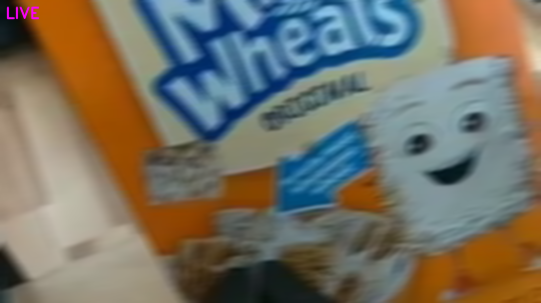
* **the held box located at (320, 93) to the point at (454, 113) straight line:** 2.9cm
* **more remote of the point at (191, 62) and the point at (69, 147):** The point at (69, 147)
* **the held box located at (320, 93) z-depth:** 11.6cm
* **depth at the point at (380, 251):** 12.8cm
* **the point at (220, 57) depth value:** 11.0cm
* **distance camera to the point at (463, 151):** 12.7cm
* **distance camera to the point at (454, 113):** 12.4cm
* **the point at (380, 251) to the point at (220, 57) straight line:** 5.4cm
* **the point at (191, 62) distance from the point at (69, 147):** 33.2cm
